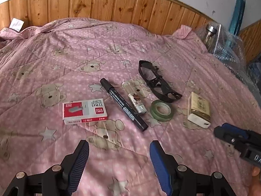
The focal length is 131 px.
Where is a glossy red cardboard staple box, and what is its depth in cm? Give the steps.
Location: (85, 111)
Opposite edges: (62, 114), (105, 109)
Size in the image = sqrt((105 - 62)**2 + (114 - 109)**2) = 43 px
Physical size ~ 6.9 cm
Distance from the camera = focal length * physical size / size in the image = 131 * 6.9 / 43 = 21.0 cm
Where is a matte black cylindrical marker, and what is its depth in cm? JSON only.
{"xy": [124, 104], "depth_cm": 23.1}
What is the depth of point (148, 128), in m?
0.216
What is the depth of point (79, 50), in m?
0.354
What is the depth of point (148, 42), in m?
0.456
